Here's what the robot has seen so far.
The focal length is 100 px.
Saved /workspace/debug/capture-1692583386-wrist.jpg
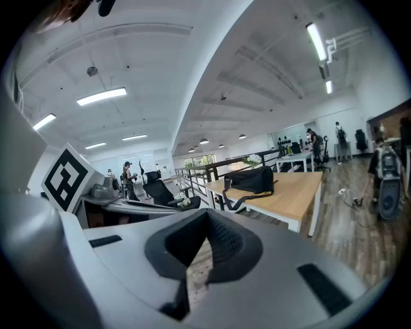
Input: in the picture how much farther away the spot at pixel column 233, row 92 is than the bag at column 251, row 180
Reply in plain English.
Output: The distance from the camera to the spot at pixel column 233, row 92 minus the distance to the bag at column 251, row 180 comes out to 2.64 m.
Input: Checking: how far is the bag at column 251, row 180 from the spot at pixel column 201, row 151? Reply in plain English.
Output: The distance from the bag at column 251, row 180 to the spot at pixel column 201, row 151 is 5.64 m.
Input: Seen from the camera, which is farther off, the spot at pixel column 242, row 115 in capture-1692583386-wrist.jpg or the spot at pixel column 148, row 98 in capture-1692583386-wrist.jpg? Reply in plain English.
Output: Of the spot at pixel column 242, row 115 in capture-1692583386-wrist.jpg and the spot at pixel column 148, row 98 in capture-1692583386-wrist.jpg, the one with the larger depth is the spot at pixel column 242, row 115 in capture-1692583386-wrist.jpg.
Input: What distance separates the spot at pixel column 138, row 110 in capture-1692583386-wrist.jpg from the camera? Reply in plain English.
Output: Judging by eye, the spot at pixel column 138, row 110 in capture-1692583386-wrist.jpg is 3.12 m from the camera.
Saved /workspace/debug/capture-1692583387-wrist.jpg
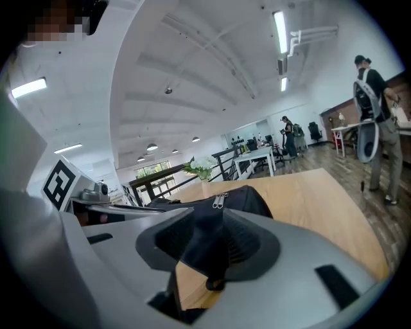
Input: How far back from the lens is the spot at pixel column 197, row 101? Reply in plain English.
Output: In this image, the depth of the spot at pixel column 197, row 101 is roughly 3.97 m.
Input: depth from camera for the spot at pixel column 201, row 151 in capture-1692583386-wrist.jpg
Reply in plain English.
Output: The spot at pixel column 201, row 151 in capture-1692583386-wrist.jpg sits 6.25 m from the camera.
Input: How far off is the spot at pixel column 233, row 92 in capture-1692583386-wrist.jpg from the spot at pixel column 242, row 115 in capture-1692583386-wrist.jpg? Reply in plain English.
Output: The actual distance between the spot at pixel column 242, row 115 in capture-1692583386-wrist.jpg and the spot at pixel column 233, row 92 in capture-1692583386-wrist.jpg is close to 2.28 m.
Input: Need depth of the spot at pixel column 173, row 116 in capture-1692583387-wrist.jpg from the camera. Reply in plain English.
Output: Judging by eye, the spot at pixel column 173, row 116 in capture-1692583387-wrist.jpg is 4.45 m from the camera.
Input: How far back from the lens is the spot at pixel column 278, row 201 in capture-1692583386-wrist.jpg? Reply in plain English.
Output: The camera is separated from the spot at pixel column 278, row 201 in capture-1692583386-wrist.jpg by 0.46 m.
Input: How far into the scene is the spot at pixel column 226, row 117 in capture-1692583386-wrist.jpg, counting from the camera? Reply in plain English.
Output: Along the camera's viewing axis, the spot at pixel column 226, row 117 in capture-1692583386-wrist.jpg is 5.36 m out.
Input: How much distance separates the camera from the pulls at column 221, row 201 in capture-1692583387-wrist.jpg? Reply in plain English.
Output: The distance from the camera to the pulls at column 221, row 201 in capture-1692583387-wrist.jpg comes out to 0.17 m.
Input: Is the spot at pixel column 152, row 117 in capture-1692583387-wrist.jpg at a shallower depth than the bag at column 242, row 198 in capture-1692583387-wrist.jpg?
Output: nope
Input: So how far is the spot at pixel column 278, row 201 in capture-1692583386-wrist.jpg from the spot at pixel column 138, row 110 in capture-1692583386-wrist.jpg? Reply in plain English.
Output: Taking depth into account, the spot at pixel column 278, row 201 in capture-1692583386-wrist.jpg and the spot at pixel column 138, row 110 in capture-1692583386-wrist.jpg are 4.66 m apart.
